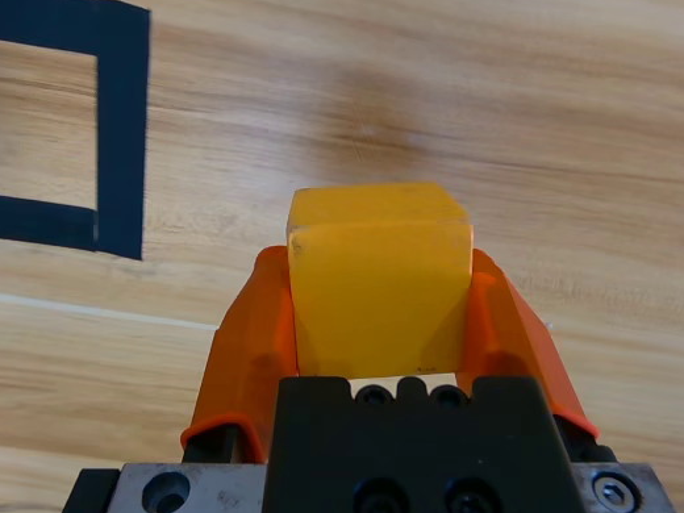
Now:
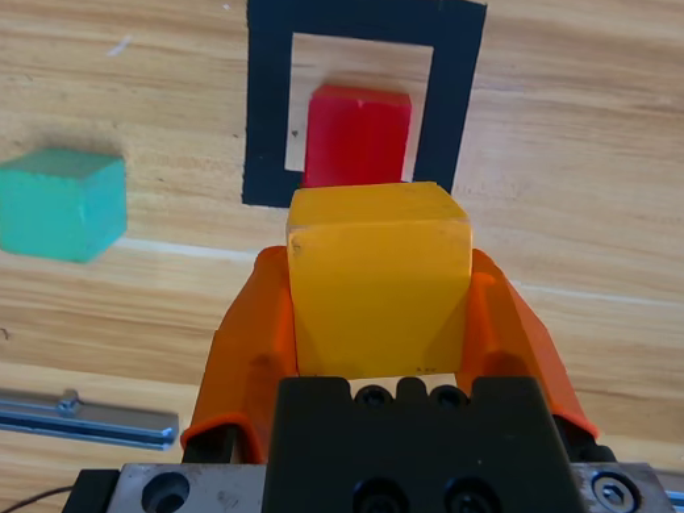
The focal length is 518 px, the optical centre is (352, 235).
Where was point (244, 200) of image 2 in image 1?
out of view
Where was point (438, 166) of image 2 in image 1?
[124, 193]
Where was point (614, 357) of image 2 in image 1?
hidden
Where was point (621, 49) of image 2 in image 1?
[312, 70]
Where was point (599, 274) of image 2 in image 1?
hidden
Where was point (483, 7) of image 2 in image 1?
[146, 12]
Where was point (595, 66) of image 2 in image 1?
[285, 88]
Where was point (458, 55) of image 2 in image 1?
[126, 67]
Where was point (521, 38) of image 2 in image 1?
[196, 51]
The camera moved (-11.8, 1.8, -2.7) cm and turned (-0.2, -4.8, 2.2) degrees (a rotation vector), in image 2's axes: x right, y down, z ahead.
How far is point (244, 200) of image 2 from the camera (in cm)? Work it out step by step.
In image 1: out of view, so can't triangulate
Depth ≈ 25.8 cm
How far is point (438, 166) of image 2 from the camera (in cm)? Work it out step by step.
In image 1: (124, 193)
Lens distortion: small
Corrected for the turn = (124, 193) rotated by (0.2, 4.8, -2.2) degrees = (173, 200)
Parallax in x = 173 - 438 = -265 px
Pixels from centre = 173 - 352 = -179 px
Depth = (focal length × move right - pixels from centre × move ahead) / parallax = (518 × (-11.8) - (-179) × (-2.7)) / (-265) = (-6112.4 - 483.3) / (-265) = -6595.7 / (-265) = 24.9 cm
